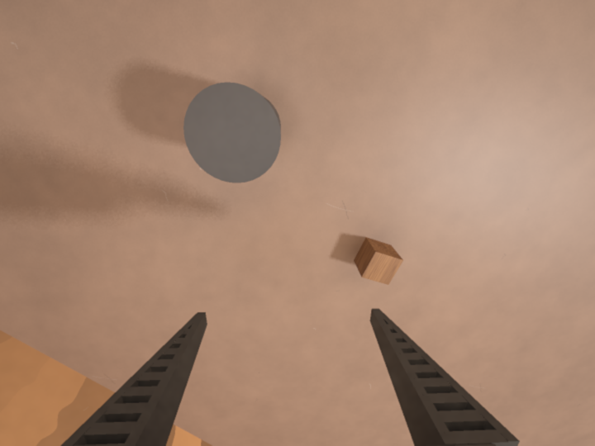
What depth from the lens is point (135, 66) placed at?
159 millimetres

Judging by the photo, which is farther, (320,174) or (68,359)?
(68,359)

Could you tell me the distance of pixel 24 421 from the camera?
348 mm

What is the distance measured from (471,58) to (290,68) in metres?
0.12

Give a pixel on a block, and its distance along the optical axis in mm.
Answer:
(378,261), 199 mm

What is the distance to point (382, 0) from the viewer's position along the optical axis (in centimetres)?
15.3

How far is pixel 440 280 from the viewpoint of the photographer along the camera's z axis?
0.24 meters

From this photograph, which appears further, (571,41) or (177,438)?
(177,438)

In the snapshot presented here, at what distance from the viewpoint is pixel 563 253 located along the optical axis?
0.24 metres

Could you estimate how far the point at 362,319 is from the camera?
0.839 feet

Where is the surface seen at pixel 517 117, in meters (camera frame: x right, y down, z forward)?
(0.159, -0.076, 0.185)

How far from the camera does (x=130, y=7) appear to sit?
0.485 feet

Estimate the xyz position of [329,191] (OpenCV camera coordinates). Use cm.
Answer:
(2.5, -2.5, 20.0)

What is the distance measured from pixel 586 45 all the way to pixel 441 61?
9.7 centimetres

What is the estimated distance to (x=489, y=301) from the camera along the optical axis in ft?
0.84

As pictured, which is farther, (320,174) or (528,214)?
(528,214)

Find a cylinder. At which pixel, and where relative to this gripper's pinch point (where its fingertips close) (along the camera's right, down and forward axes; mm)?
(232, 132), offset (-25, -85, -6)

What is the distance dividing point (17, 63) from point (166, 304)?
19.5 cm

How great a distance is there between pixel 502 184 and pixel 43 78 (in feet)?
1.09
